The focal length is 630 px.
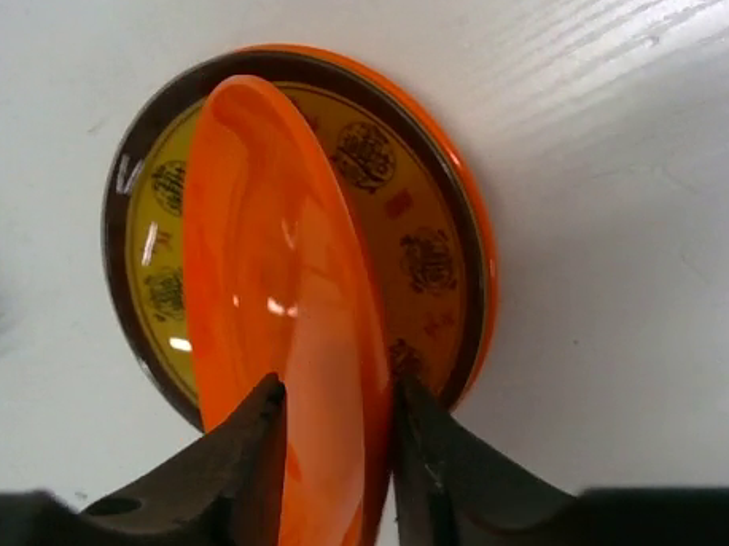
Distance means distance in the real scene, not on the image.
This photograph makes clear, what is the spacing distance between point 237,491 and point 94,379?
10.01 inches

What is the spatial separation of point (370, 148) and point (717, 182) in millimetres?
98

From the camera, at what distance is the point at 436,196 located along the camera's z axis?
0.626ft

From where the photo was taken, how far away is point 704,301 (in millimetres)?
183

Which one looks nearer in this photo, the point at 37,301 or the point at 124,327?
the point at 124,327

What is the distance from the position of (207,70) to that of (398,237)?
84mm

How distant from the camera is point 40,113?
0.879 feet

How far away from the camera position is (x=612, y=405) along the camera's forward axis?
20.2cm

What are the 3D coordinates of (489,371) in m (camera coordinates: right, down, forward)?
(0.043, 0.034, 0.216)

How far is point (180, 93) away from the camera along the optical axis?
8.35 inches

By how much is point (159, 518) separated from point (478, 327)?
0.141 metres

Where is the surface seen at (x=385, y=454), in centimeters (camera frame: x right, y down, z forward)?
(0.5, 4.0, 13.8)

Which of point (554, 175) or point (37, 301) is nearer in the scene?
point (554, 175)

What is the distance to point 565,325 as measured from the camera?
20.1 centimetres

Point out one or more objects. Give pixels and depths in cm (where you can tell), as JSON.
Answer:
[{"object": "patterned plate", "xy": [428, 245], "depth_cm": 19.6}, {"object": "plain orange plate", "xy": [280, 365]}]

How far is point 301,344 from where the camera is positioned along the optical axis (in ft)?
0.621

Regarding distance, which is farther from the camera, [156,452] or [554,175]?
[156,452]

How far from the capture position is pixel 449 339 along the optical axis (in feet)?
0.657
